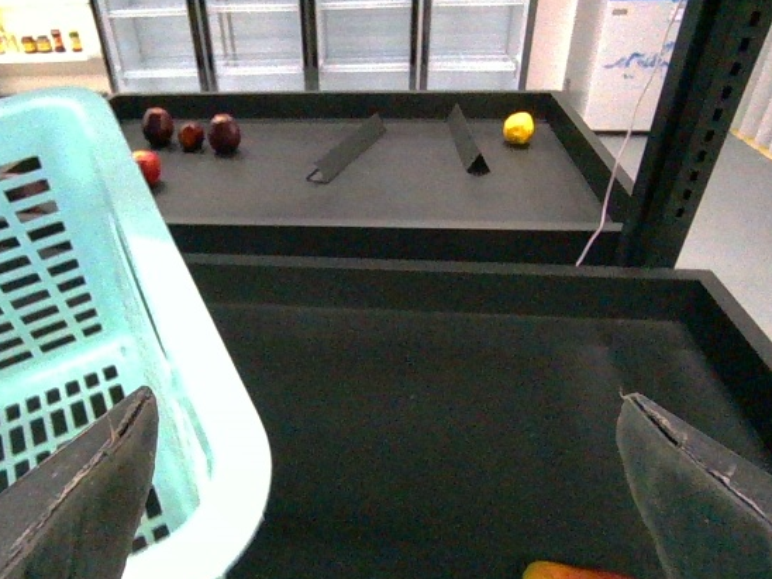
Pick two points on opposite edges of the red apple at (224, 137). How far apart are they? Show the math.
True size ~ 9.1 cm
Opposite edges: (224, 114), (224, 154)
Size in pixels = 154 - 114 = 40 px
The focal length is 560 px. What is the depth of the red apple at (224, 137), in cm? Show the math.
Depth = focal length * true size / size in pixels = 560 * 9.1 / 40 = 127.4 cm
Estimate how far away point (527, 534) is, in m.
0.517
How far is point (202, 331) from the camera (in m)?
0.202
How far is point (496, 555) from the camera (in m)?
0.500
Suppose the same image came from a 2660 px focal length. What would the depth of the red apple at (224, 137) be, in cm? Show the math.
Depth = focal length * true size / size in pixels = 2660 * 9.1 / 40 = 605.1 cm
